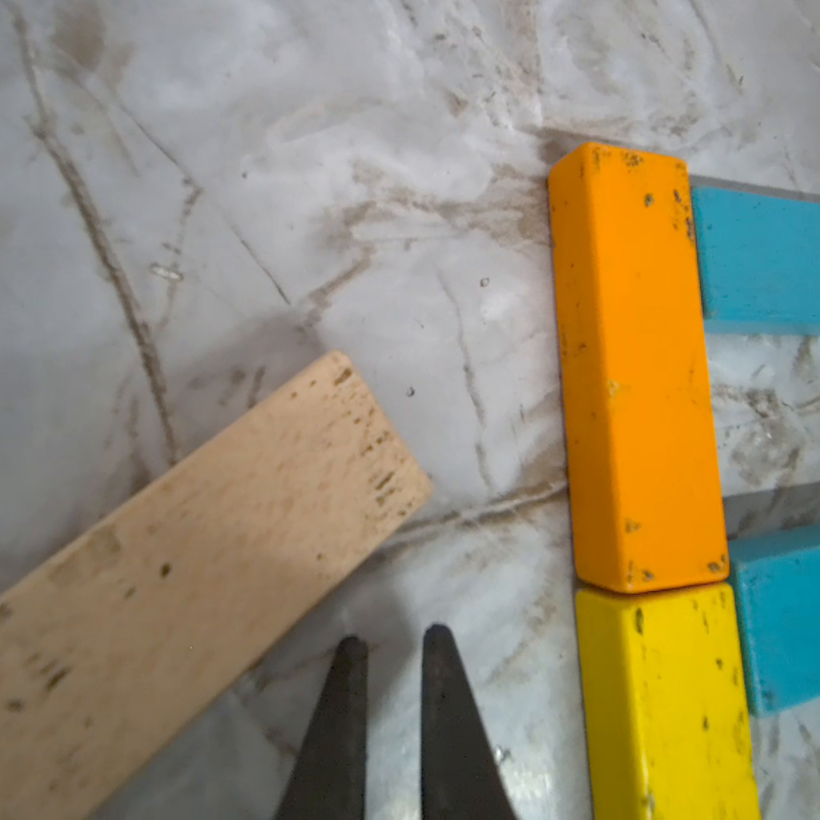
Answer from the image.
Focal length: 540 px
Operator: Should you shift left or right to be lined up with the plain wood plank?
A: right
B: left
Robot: B: left
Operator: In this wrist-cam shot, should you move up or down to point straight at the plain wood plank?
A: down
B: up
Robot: B: up
